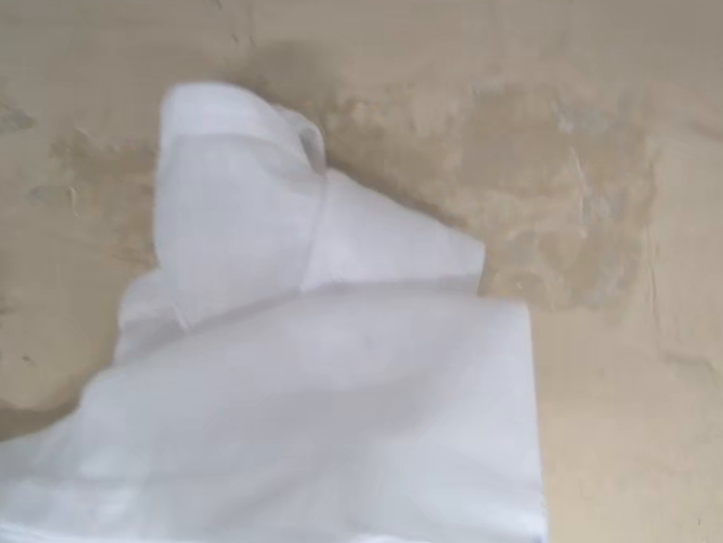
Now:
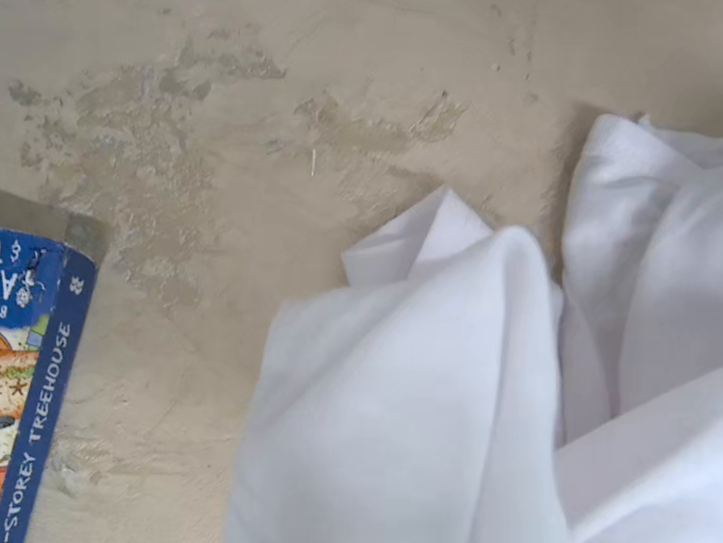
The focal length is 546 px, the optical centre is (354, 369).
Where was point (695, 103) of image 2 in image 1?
[414, 46]
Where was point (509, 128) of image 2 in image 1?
hidden
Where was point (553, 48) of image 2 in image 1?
[273, 25]
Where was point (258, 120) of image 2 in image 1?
[17, 173]
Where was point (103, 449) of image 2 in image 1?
out of view
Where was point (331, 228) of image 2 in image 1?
[100, 261]
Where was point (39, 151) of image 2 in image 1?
out of view
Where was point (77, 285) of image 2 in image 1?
out of view
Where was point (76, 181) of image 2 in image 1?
out of view
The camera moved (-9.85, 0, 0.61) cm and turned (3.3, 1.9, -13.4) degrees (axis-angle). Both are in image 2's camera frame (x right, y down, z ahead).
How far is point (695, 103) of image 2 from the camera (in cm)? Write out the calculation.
Match in image 1: (414, 46)
Lens distortion: small, but non-square pixels can throw off triangulation
Estimated depth ≈ 22.7 cm
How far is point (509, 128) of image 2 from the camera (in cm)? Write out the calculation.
Match in image 1: hidden, so can't triangulate
Estimated depth ≈ 23.4 cm
